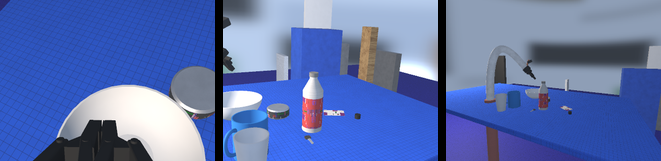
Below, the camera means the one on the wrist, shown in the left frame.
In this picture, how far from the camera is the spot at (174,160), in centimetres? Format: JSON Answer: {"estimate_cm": 27.8}
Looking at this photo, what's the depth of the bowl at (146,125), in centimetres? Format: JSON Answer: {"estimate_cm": 31.6}
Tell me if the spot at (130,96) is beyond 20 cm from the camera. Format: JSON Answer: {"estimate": true}
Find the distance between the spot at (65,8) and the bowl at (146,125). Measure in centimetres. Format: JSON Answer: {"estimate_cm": 34.1}
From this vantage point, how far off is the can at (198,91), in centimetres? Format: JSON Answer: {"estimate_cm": 30.8}
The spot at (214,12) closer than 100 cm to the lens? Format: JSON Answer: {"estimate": true}
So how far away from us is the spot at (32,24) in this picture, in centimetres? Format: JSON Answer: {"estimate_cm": 48.1}
